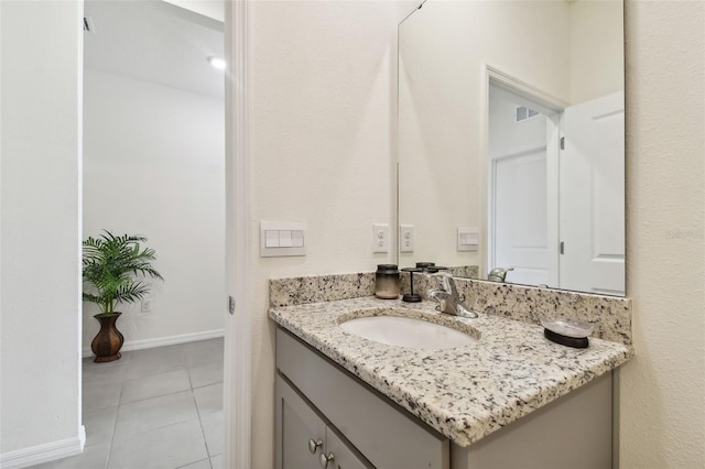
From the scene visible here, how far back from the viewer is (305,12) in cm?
107

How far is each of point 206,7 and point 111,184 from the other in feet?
6.53

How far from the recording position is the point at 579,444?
587mm

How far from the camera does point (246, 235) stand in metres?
0.95

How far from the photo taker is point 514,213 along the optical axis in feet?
3.09

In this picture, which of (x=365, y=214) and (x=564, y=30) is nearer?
(x=564, y=30)

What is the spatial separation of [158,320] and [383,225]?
9.38ft

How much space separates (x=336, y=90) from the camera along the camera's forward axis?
112 cm

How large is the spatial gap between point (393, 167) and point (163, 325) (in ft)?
9.72

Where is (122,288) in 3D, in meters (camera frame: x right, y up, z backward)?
(-2.06, -0.49, -2.76)

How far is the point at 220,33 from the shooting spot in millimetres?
2342

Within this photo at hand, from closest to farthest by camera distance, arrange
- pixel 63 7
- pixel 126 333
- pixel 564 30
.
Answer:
pixel 564 30 < pixel 63 7 < pixel 126 333

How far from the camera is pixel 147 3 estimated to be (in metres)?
1.99

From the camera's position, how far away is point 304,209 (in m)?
1.06

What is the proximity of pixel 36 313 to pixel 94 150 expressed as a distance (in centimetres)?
197

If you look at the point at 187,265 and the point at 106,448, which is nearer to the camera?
the point at 106,448

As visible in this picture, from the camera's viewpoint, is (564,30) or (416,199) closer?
(564,30)

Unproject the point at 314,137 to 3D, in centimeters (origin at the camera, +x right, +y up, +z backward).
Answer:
(-13, 34, -108)

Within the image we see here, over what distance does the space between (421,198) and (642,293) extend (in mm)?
718

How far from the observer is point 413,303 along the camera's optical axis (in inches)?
42.1

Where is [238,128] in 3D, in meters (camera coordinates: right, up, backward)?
(-0.35, 0.33, -0.95)

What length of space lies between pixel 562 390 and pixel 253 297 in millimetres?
807

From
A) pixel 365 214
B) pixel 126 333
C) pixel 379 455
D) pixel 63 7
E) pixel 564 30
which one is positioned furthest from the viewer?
pixel 126 333
